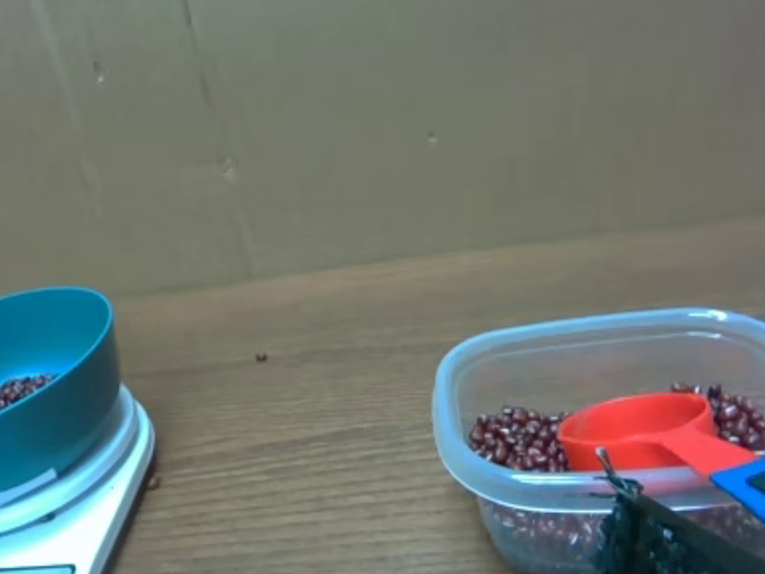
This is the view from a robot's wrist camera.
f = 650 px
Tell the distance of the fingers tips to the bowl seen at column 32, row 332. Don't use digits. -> Forty centimetres
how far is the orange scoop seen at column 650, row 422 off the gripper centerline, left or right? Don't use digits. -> Sixteen centimetres right
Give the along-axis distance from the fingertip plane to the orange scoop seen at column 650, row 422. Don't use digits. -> Sixteen centimetres
